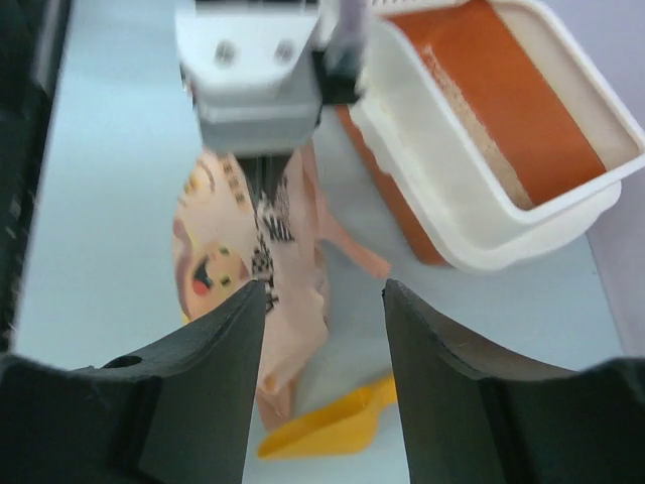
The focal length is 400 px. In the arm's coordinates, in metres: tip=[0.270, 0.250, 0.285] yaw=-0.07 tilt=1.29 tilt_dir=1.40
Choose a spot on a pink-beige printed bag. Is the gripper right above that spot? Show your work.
Pink-beige printed bag: at (229, 242)
Where the gripper would land: (240, 359)
Offset right in the picture ≈ -0.027 m
Offset up in the picture ≈ 0.079 m
Picture right, in the arm's axes = (cos(yaw), sin(yaw)) = (cos(-0.07), sin(-0.07)) = (0.998, -0.070)
Picture up, in the arm's axes = (-sin(yaw), cos(yaw)) = (0.070, 0.998)
Move = offset right * picture right + offset up * picture up = -0.027 * (0.998, -0.070) + 0.079 * (0.070, 0.998) = (-0.021, 0.081) m
Target = tip + move = (0.270, 0.250) + (-0.021, 0.081) = (0.249, 0.331) m
Distance to move = sqrt((-0.021)^2 + 0.081^2) = 0.084 m
Lined up (within 0.02 m)? 0.084 >= 0.02, so no
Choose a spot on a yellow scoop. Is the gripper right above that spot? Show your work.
Yellow scoop: at (344, 428)
Where the gripper would land: (240, 359)
Offset right in the picture ≈ 0.086 m
Offset up in the picture ≈ -0.061 m
Picture right, in the arm's axes = (cos(yaw), sin(yaw)) = (cos(-0.07), sin(-0.07)) = (0.998, -0.070)
Picture up, in the arm's axes = (-sin(yaw), cos(yaw)) = (0.070, 0.998)
Move = offset right * picture right + offset up * picture up = 0.086 * (0.998, -0.070) + (-0.061) * (0.070, 0.998) = (0.082, -0.067) m
Target = tip + move = (0.270, 0.250) + (0.082, -0.067) = (0.352, 0.183) m
Distance to move = sqrt(0.082^2 + (-0.067)^2) = 0.106 m
Lined up (within 0.02 m)? 0.106 >= 0.02, so no
